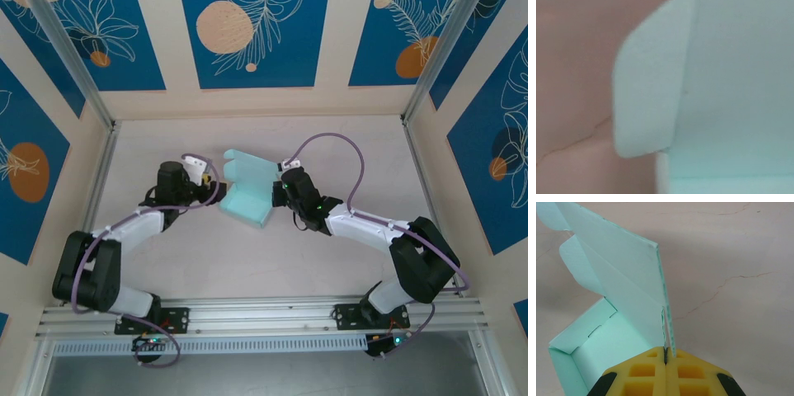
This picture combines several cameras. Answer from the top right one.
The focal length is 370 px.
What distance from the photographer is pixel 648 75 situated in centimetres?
15.1

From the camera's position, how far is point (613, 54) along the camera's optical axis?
0.920 feet

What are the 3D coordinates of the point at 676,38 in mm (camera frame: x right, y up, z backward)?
(5, 23, -146)

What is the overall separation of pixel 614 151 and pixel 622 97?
0.095 metres

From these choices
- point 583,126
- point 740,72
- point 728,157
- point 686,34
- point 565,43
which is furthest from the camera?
point 565,43

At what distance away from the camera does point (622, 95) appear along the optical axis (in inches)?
5.86

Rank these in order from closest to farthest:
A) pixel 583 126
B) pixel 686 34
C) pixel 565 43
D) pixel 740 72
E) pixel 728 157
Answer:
pixel 686 34 < pixel 740 72 < pixel 728 157 < pixel 583 126 < pixel 565 43

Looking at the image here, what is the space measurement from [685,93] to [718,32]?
35 mm

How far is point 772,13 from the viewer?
14.7cm

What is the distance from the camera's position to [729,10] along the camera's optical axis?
0.144 meters

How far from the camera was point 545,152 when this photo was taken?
0.752 ft

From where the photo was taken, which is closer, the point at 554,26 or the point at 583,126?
the point at 583,126

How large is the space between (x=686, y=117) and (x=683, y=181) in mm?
62

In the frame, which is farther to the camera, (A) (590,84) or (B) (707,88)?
(A) (590,84)

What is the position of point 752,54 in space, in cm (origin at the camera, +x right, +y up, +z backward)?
(3.9, 1.9, -16.1)

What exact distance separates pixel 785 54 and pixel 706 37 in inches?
1.54

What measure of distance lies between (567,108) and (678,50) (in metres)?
0.122

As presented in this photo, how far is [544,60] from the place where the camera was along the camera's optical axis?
266 mm

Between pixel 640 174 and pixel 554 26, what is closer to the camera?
pixel 640 174

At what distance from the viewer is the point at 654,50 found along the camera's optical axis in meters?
0.144

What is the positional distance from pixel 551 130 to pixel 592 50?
7.2 centimetres

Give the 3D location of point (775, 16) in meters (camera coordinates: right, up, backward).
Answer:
(0.045, 0.033, -0.148)

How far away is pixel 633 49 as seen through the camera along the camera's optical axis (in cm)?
13.8
